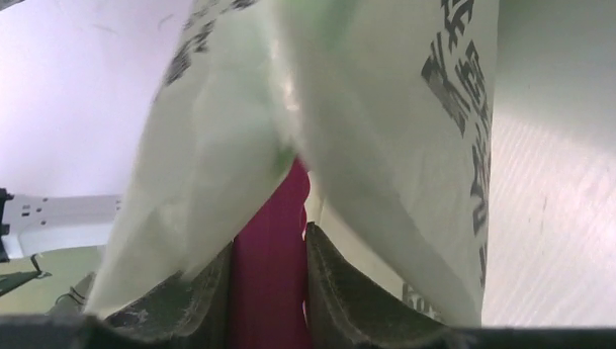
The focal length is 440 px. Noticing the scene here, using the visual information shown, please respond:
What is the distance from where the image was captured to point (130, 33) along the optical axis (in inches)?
27.77

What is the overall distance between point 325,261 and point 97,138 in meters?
0.809

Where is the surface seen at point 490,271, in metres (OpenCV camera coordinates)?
(0.095, 0.051, 0.236)

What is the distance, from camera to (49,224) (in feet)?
1.577

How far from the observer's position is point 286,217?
0.128 metres

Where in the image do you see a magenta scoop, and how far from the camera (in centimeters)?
(268, 289), 11.5 centimeters

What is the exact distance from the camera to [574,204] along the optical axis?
18.4 cm

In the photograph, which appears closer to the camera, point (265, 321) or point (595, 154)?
point (265, 321)

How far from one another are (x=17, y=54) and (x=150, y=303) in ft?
2.477

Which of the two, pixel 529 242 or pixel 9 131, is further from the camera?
pixel 9 131

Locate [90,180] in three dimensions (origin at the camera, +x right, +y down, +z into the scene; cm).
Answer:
(-44.3, 1.2, 85.3)

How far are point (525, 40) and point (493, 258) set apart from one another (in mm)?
108

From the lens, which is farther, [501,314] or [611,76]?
[501,314]

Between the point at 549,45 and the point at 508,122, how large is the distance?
0.039 meters

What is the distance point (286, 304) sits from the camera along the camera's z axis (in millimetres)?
113

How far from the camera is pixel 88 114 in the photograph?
766mm

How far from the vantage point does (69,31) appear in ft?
2.190

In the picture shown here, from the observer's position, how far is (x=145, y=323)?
2.70 inches

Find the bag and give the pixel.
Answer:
(368, 90)
